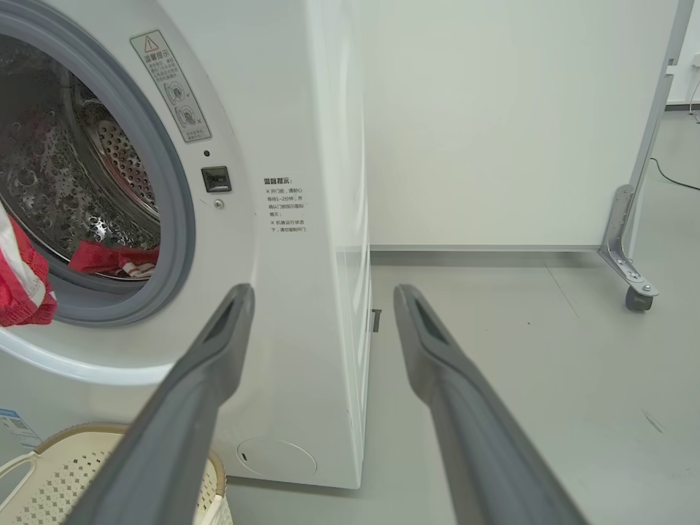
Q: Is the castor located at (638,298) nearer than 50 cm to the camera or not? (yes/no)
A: no
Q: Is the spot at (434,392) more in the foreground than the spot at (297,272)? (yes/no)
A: yes
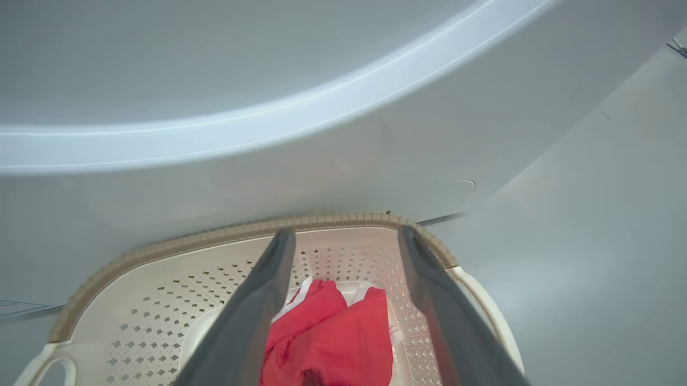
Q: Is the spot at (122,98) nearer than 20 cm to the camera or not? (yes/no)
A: yes
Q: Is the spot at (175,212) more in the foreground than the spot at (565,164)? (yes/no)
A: yes
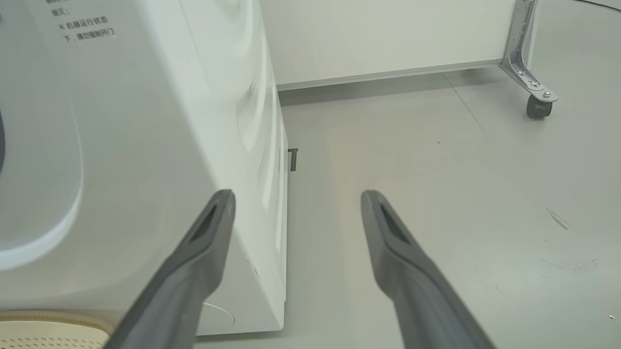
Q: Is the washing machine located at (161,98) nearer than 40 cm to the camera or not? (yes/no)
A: yes
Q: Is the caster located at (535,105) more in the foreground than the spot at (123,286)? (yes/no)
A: no
